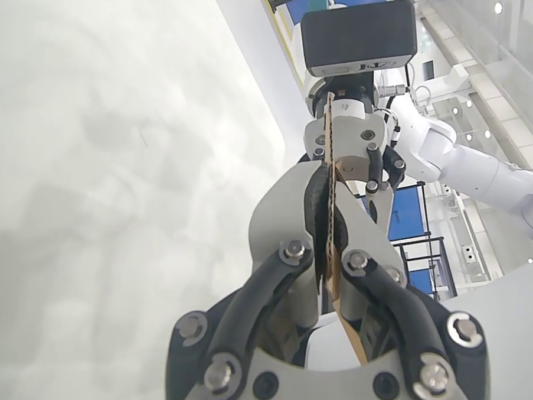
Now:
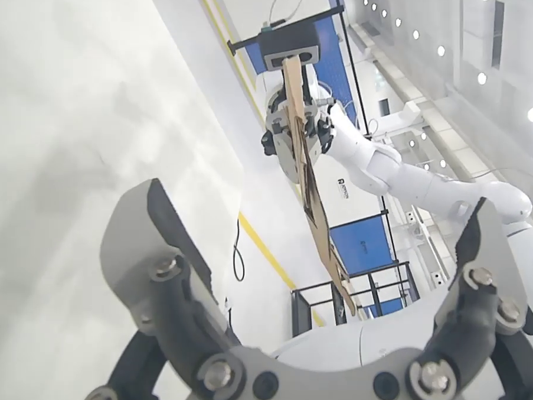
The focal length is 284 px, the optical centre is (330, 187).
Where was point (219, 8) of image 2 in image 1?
out of view
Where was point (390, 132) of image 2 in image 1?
[432, 98]
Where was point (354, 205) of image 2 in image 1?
hidden
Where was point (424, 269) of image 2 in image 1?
[455, 242]
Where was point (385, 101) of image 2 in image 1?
[429, 64]
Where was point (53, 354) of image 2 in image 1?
[101, 351]
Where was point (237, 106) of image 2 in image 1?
[275, 68]
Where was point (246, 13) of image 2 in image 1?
out of view
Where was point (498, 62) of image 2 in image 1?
out of view
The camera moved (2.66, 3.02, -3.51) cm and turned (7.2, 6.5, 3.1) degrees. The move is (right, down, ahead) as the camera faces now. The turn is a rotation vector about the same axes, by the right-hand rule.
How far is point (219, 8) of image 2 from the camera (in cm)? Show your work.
Same point in image 1: out of view, so can't triangulate
Depth ~ 262.3 cm
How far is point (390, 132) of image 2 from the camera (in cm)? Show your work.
Same point in image 1: (432, 98)
Lens distortion: small
Corrected for the turn = (432, 98) rotated by (-7.2, -6.5, -3.1) degrees = (391, 134)
Parallax in y = 134 - 132 = 2 px, too small to triangulate
Depth ~ 633.0 cm
